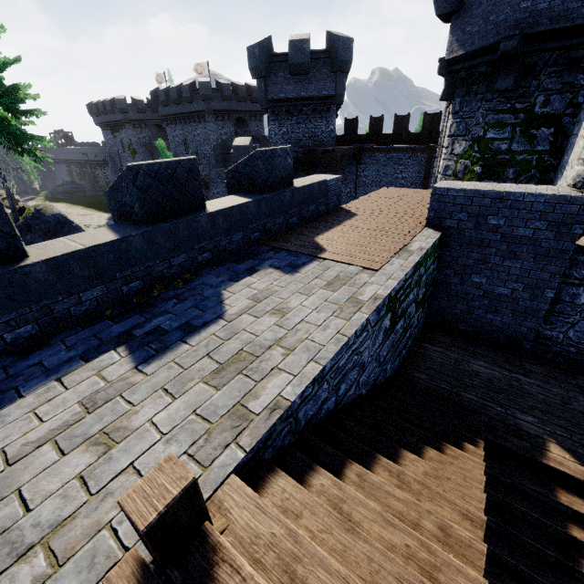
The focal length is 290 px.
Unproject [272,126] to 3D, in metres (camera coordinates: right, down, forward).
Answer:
(-1.48, -12.53, 22.09)

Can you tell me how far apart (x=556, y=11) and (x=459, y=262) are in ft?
23.8

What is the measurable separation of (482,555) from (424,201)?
32.3 feet

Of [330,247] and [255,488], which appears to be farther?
[330,247]

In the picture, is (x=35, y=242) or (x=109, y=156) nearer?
(x=35, y=242)

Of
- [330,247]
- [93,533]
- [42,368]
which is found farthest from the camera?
[330,247]

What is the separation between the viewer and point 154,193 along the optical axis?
5043mm

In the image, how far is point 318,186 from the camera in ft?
27.9

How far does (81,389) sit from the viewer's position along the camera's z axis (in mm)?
3213

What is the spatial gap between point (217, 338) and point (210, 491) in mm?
1942

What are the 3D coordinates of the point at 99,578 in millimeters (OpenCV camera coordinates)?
(-1204, 1794, 1831)

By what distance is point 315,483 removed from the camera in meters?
2.63

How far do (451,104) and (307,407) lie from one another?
46.3 ft

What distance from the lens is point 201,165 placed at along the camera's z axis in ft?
131

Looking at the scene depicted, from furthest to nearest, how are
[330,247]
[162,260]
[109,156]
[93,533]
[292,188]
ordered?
1. [109,156]
2. [292,188]
3. [330,247]
4. [162,260]
5. [93,533]

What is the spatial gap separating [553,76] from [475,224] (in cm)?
599

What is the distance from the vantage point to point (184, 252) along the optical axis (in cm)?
552

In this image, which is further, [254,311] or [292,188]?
[292,188]

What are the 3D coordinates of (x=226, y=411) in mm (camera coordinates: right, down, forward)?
(-646, 1179, 2891)

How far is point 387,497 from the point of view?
8.77ft

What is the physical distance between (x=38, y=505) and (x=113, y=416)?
31.1 inches

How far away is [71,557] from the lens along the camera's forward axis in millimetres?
1917

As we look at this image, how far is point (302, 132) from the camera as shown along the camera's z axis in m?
22.1
